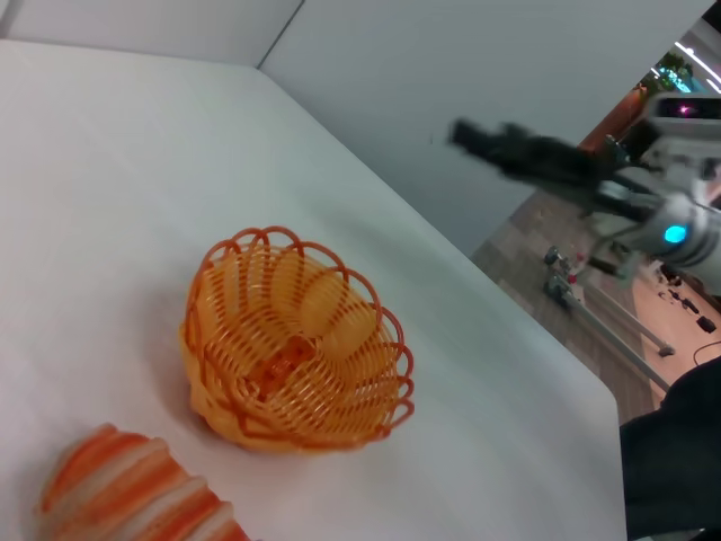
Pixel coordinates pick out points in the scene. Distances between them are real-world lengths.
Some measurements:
distance pixel column 376, row 234 to pixel column 27, row 355	40.6 centimetres
which farther pixel column 512, row 82 vs pixel column 375, row 334	Pixel column 512, row 82
camera proximity pixel column 376, row 234 vs pixel column 27, row 355	Pixel column 27, row 355
point-to-point distance pixel column 16, row 251–pixel column 512, row 82	61.3 centimetres
farther of pixel column 241, row 192 and pixel column 435, row 160	Pixel column 435, row 160
measured depth of pixel column 16, row 251	32.6 centimetres
